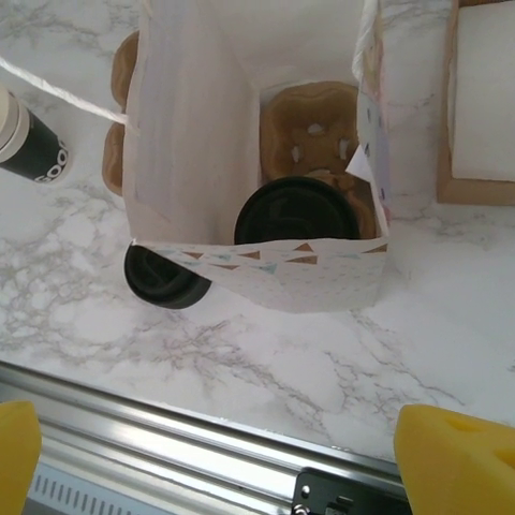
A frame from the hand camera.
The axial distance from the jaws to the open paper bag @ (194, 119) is 23.3 centimetres.
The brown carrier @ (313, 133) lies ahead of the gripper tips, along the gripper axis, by 40.0 centimetres.
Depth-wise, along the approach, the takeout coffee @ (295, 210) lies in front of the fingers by 21.0 centimetres.
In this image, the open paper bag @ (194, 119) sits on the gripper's left.
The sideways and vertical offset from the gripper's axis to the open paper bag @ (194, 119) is 1.7 centimetres to the left and 3.9 centimetres up.
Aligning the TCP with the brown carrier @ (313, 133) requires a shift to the right.
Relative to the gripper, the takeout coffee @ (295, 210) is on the right.
